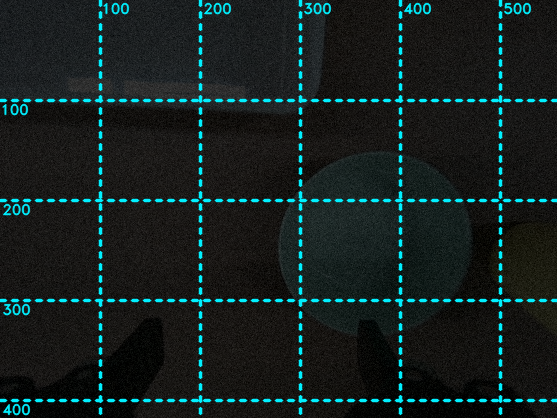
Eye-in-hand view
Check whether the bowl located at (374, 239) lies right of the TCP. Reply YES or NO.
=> YES.
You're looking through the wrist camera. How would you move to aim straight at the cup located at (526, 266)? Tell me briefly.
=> Move 165 mm right and 24 mm up.
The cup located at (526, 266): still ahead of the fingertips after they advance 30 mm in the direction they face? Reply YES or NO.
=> YES.
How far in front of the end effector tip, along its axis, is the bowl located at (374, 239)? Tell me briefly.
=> The bowl located at (374, 239) is 88 mm ahead.
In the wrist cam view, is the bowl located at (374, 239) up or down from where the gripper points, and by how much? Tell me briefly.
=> You need 35 mm up.
